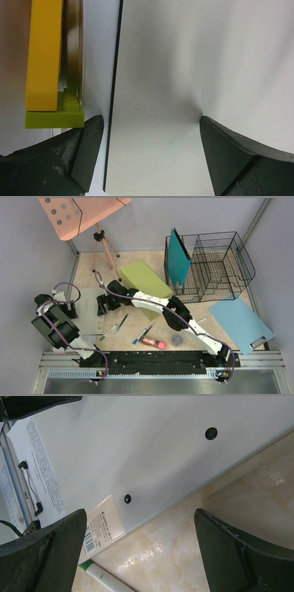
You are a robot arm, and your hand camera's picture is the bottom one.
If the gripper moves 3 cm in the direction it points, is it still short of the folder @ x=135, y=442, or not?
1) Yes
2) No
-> 1)
